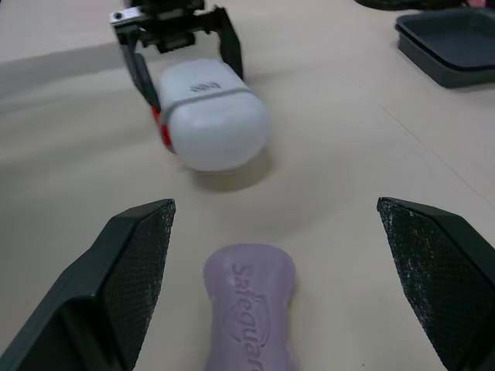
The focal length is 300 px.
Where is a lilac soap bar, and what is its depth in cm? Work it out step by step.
Position in the image: (250, 277)
Endpoints: (212, 308), (287, 307)
Size in the image = √((287 − 212)² + (308 − 307)²) = 75 px
Real size ≈ 3.6 cm
Depth = focal length × real size ÷ size in the image = 300 × 3.6 ÷ 75 = 14.4 cm
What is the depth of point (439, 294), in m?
0.070
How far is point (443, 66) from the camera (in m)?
0.285
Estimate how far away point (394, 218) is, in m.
0.092
